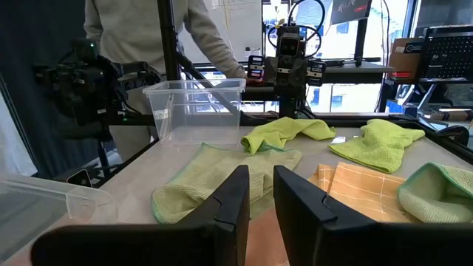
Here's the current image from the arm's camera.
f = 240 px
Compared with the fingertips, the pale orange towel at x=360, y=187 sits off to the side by 18.7 cm to the right.
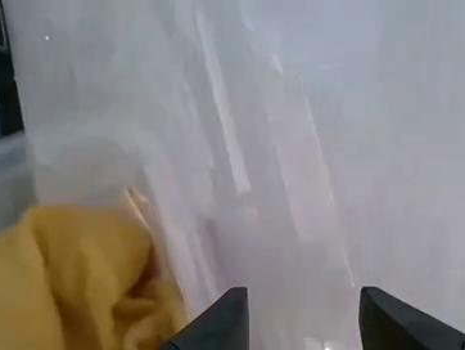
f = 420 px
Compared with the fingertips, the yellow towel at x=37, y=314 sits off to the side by 10.6 cm to the left.
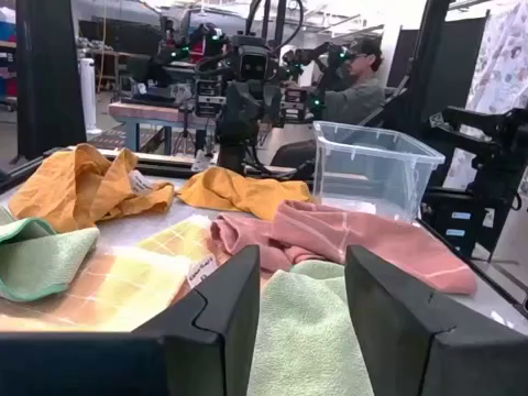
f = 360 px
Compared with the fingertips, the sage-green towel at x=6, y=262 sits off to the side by 26.6 cm to the left.
